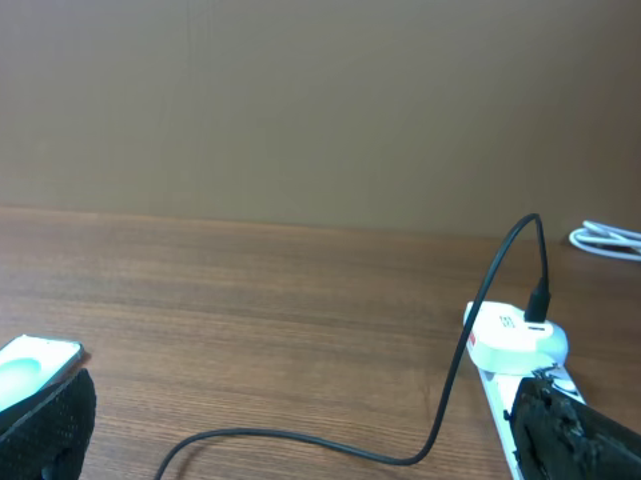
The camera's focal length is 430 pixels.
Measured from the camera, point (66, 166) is 24.9 inches away.
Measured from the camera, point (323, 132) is 23.3 inches away.
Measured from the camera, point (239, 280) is 19.6 inches away.
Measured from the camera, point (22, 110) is 23.6 inches away.
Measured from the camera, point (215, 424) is 12.3 inches away.
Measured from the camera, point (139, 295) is 18.1 inches away.
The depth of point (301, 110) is 22.8 inches.
